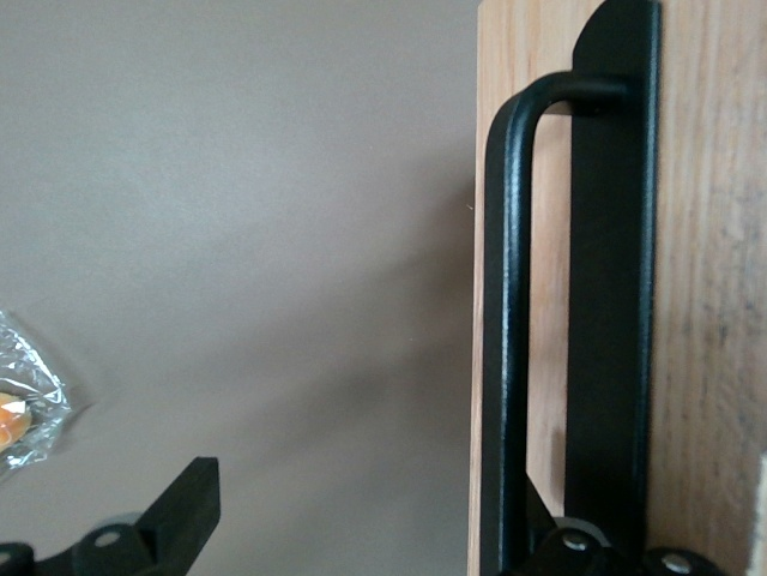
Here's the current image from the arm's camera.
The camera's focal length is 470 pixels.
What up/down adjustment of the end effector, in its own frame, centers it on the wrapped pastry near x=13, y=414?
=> Down: 4.4 cm
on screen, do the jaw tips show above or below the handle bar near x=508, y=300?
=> Below
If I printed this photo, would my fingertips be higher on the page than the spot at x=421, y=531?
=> Yes
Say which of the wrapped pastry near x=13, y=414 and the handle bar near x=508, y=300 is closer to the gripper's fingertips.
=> The handle bar
